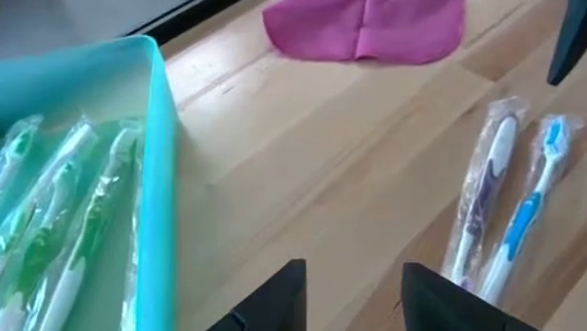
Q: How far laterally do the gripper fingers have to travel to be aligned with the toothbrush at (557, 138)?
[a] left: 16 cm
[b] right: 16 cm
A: b
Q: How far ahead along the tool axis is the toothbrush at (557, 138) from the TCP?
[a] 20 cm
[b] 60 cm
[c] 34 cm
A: a
